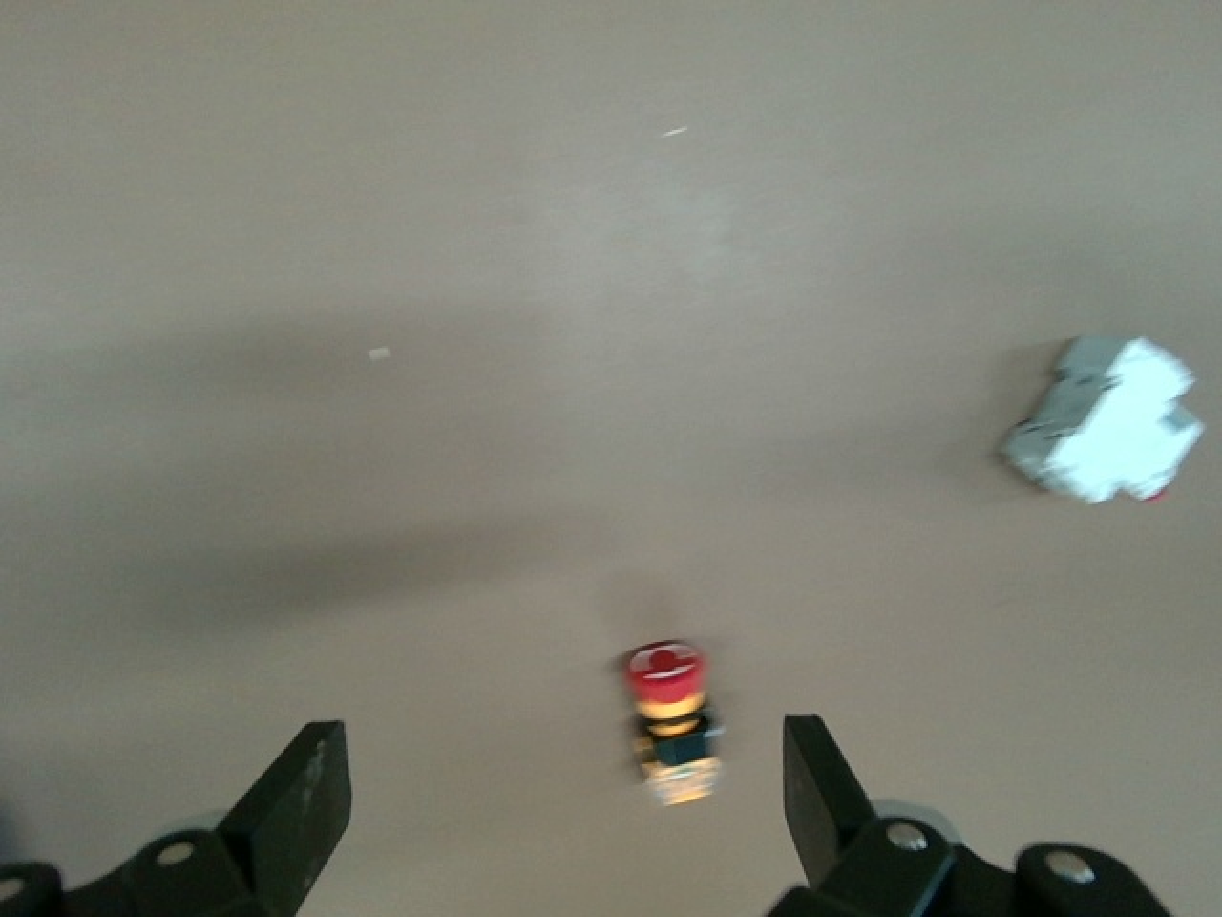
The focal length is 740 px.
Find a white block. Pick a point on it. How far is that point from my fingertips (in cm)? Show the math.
Where the fingertips would meet: at (566, 730), depth ~ 16.4 cm
White block: at (1106, 423), depth ~ 36.8 cm
Ahead = object depth - fingertip depth = 36.8 - 16.4 = 20.4 cm
Right of the fingertips ~ 25.8 cm
Down from the fingertips ~ -7.9 cm
Total distance = sqrt(ahead**2 + right**2 + down**2) = sqrt(20.4**2 + 25.8**2 + (-7.9)**2) = 33.8 cm
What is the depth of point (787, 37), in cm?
33.5
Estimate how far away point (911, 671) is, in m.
0.419
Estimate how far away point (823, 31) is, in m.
0.337
